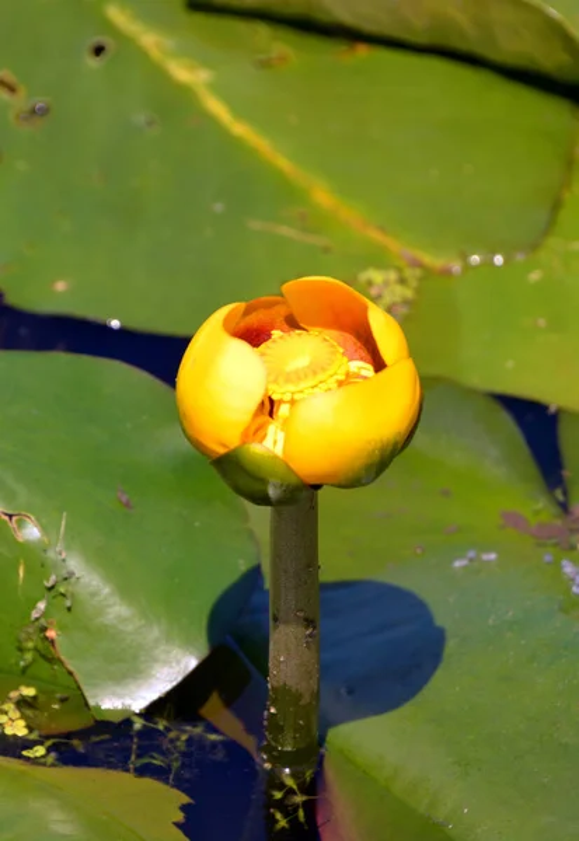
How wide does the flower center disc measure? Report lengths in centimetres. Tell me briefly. Side to side, the width of the flower center disc is about 1.3 centimetres.
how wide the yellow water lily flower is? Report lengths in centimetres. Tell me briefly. Side to side, the width of the yellow water lily flower is about 3.8 centimetres.
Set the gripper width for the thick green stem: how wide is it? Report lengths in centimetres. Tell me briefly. A grasp on the thick green stem requires a jaw opening of about 0.9 centimetres.
